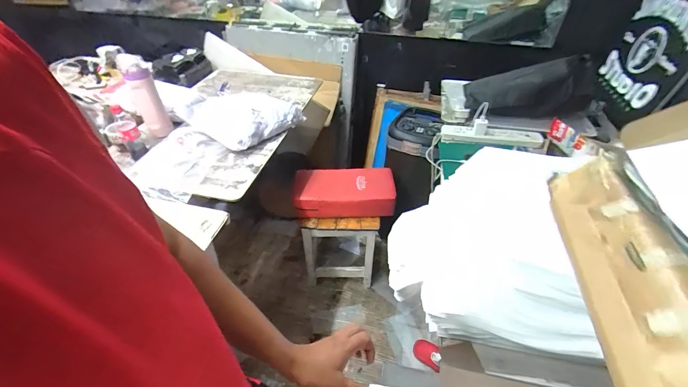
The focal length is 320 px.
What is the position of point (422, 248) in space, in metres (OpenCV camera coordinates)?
(0.170, 0.119, 0.699)

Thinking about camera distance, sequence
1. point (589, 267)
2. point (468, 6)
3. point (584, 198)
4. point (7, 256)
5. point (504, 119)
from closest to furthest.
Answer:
point (7, 256) → point (589, 267) → point (584, 198) → point (504, 119) → point (468, 6)

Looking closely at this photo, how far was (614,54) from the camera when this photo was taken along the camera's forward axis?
4.298 ft

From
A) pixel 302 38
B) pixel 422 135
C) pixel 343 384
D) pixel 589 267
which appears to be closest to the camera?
pixel 589 267

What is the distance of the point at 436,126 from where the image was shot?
4.375 feet

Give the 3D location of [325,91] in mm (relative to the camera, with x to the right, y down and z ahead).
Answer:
(-101, -560, 1759)

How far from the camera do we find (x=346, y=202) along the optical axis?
1.235 metres

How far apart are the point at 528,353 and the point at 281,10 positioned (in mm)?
2280

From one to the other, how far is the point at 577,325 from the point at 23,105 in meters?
0.717

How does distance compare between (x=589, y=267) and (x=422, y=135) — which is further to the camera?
(x=422, y=135)

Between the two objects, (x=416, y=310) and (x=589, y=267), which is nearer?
(x=589, y=267)

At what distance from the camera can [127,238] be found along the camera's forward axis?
0.691 ft

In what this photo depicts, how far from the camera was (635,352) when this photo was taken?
151mm

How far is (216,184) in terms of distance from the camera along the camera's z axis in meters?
0.960

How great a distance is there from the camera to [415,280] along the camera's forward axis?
665mm

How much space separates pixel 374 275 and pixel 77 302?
1586 millimetres

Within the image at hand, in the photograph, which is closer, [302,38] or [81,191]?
[81,191]

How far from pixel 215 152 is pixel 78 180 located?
90.4 cm

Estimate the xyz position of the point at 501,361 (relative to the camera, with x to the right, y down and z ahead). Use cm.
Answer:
(30.3, 32.2, 61.8)

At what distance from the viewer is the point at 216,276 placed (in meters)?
0.438

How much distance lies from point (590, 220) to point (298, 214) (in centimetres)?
114.7

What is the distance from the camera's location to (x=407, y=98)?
1.766m

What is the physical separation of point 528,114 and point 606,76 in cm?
45.3
